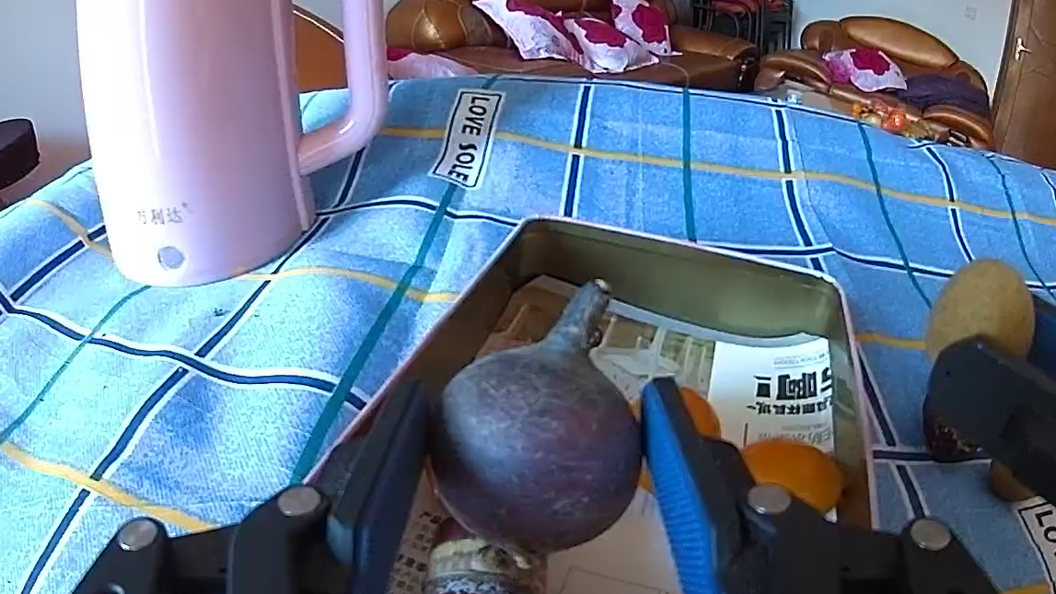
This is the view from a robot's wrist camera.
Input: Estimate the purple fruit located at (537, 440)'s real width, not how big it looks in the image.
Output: 4.0 cm
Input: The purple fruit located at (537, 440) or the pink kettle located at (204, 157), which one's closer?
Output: the purple fruit
